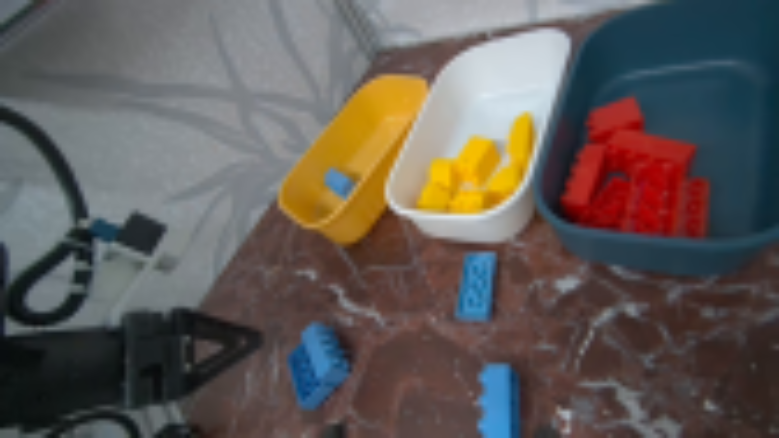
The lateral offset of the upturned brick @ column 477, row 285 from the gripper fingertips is 0.045 m right.
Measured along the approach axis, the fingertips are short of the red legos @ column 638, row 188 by 0.174 m.
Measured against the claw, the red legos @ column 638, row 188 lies right.
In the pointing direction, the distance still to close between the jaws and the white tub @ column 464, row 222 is 0.214 m.
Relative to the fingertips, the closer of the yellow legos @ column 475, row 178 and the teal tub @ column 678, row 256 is the teal tub.
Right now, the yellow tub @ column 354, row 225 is 0.334 m from the gripper tips.
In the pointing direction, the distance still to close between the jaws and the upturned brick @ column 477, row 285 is 0.205 m.
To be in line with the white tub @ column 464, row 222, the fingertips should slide 0.031 m right.
